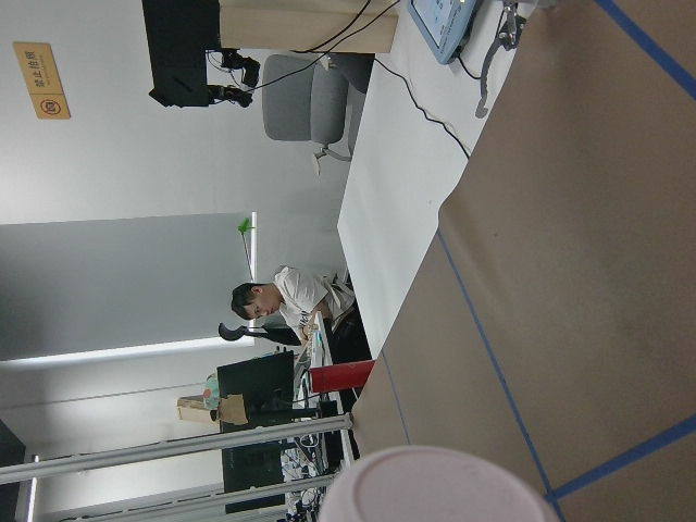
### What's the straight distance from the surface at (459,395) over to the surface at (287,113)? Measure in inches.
Approximately 84.6 in.

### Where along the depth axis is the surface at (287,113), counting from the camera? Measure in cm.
Approximately 261.9 cm.

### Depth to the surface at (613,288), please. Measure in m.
Approximately 0.454 m.

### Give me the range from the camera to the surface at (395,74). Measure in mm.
Approximately 1186 mm.

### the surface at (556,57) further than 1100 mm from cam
No.

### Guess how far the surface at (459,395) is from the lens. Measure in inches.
Approximately 30.0 in.

